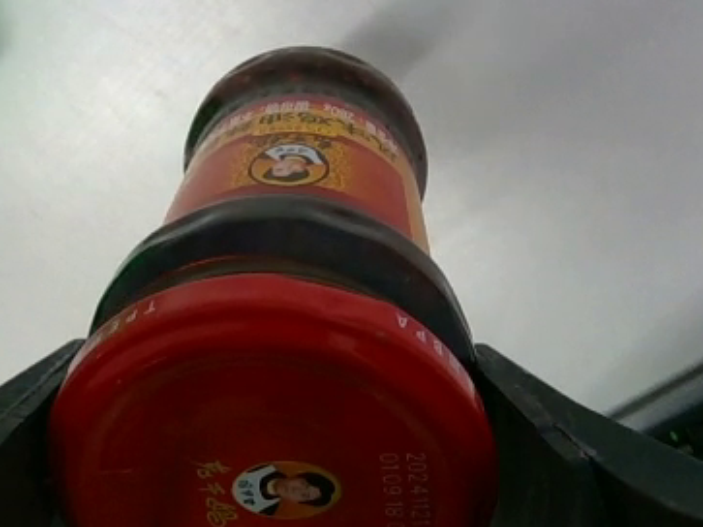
In the depth comparison of point [14, 355] and point [175, 39], the closer one is point [175, 39].
